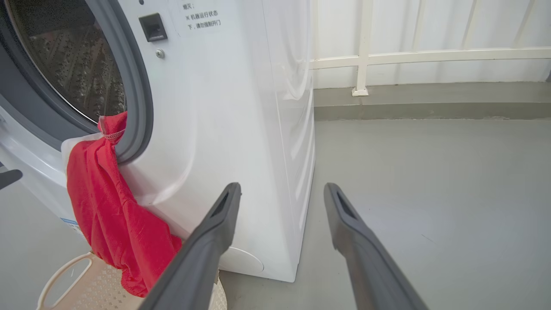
Which is farther out, pixel column 97, row 215 or the white railing located at column 366, row 55? the white railing located at column 366, row 55
How far are pixel column 152, row 184 and the white railing located at column 366, row 55 from each other? roughly 39.6 inches
Camera-to-washing machine located at column 241, row 129 range? roughly 8.5 inches
What's the range from the camera to pixel column 294, row 67? roughly 13.2 inches
